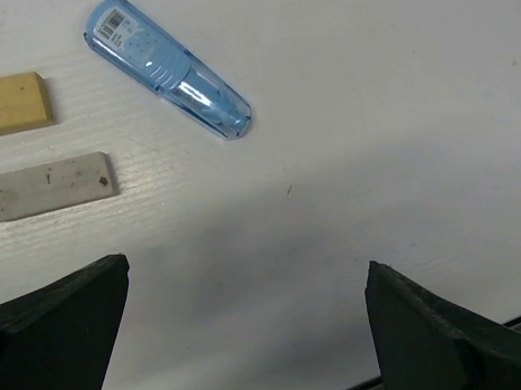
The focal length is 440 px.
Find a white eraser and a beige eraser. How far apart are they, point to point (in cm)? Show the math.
White eraser: pixel (24, 193), depth ≈ 19.3 cm
Beige eraser: pixel (11, 104), depth ≈ 19.0 cm
Offset in the image plane ≈ 3.9 cm
Depth offset = 19.3 − 19.0 = 0.3 cm
Total distance = √(offset in the image plane² + depth offset²) = √(3.9² + 0.3²) = 3.9 cm
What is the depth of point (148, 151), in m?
0.211
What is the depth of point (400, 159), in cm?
23.1
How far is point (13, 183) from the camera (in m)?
0.192
